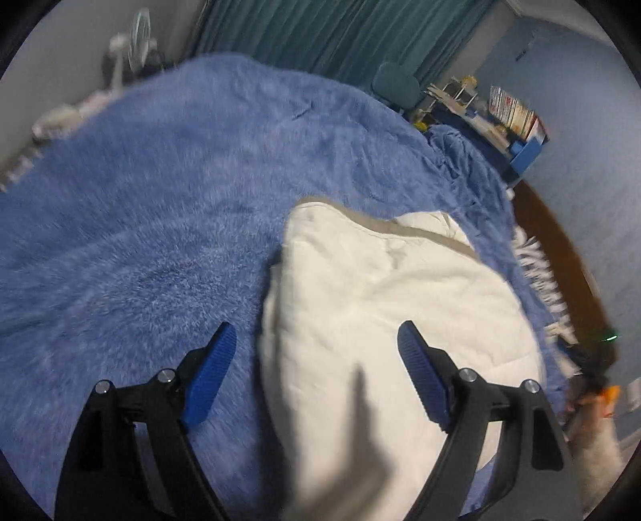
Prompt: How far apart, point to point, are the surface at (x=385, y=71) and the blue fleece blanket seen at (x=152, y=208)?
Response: approx. 57 in

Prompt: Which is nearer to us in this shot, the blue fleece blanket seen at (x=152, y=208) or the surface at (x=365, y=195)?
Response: the blue fleece blanket seen at (x=152, y=208)

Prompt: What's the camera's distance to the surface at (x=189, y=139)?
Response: approx. 12 in

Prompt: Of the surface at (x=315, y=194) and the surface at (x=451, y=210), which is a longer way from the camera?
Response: the surface at (x=451, y=210)

